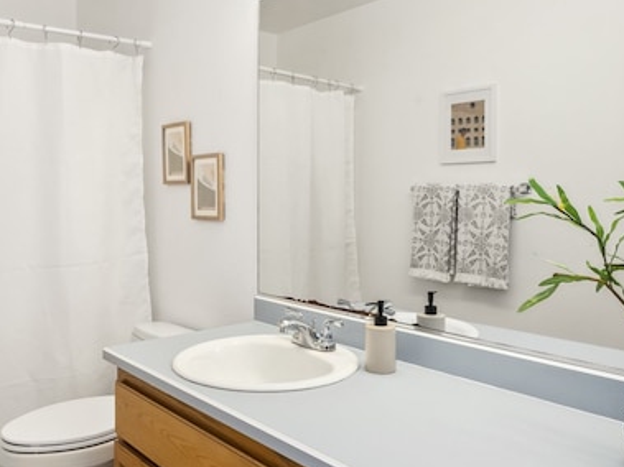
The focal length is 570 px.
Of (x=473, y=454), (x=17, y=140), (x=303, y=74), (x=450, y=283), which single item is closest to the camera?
(x=473, y=454)

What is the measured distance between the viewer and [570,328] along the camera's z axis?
1.24 metres

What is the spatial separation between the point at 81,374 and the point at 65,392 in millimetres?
93

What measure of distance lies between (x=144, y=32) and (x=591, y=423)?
226 cm

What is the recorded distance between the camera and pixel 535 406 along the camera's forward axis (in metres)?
1.17

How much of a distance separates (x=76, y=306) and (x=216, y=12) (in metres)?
1.28

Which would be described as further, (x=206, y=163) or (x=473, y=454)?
(x=206, y=163)

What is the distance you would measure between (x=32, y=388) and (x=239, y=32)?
159cm

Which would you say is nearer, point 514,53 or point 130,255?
point 514,53

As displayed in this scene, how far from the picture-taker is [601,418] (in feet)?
3.68

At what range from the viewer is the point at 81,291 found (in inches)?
89.8

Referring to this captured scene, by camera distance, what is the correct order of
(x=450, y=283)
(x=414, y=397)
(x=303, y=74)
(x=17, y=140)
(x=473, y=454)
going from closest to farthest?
1. (x=473, y=454)
2. (x=414, y=397)
3. (x=450, y=283)
4. (x=303, y=74)
5. (x=17, y=140)

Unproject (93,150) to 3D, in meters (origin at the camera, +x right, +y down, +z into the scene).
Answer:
(-0.91, -0.34, 2.32)

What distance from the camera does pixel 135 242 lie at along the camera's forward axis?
2.41 meters

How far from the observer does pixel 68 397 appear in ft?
7.49

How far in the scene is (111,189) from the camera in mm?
2357

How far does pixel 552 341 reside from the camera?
4.13 ft

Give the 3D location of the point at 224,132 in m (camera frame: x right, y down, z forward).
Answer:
(-0.32, -0.37, 2.09)

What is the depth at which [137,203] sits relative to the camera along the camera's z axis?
2.41m

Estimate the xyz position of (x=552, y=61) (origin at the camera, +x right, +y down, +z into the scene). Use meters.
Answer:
(0.51, -0.36, 1.25)

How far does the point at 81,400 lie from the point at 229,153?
3.57ft

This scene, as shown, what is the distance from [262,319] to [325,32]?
95 centimetres

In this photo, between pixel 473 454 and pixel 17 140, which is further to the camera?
pixel 17 140
